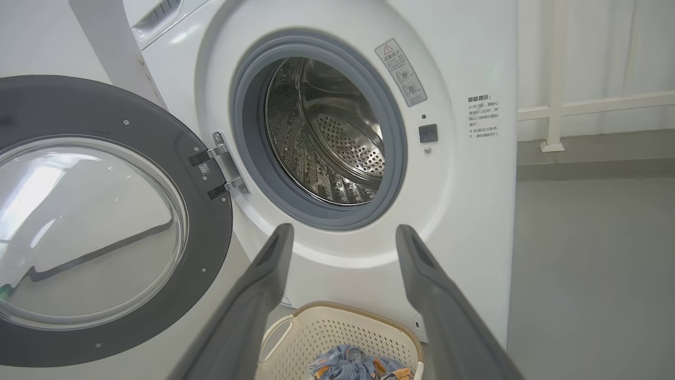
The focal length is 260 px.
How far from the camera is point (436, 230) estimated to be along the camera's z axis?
37.0 centimetres

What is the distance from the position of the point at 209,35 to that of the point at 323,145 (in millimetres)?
419

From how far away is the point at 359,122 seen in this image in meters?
0.69

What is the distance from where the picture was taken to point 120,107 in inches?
15.21

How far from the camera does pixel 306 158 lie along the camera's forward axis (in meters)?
0.74

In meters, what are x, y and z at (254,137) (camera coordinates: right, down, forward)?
(-0.154, -0.104, 0.502)

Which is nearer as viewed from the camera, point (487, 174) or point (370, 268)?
point (487, 174)

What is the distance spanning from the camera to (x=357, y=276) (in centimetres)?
50.4

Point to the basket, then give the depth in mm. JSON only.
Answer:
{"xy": [337, 330], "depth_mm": 549}

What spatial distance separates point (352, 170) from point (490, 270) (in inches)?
18.74

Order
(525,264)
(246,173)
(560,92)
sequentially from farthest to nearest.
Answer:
(560,92) → (525,264) → (246,173)

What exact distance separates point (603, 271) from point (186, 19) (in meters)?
0.96

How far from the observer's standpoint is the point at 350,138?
2.389 feet

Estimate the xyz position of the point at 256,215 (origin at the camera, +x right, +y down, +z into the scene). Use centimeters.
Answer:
(-17.2, 5.3, 57.0)

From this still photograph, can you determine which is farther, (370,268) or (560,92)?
(560,92)

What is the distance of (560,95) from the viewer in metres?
0.81

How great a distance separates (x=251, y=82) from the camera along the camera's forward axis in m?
0.41

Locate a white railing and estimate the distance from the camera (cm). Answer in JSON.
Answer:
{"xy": [554, 105], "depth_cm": 82.6}

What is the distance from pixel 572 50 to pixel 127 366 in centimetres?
160.0
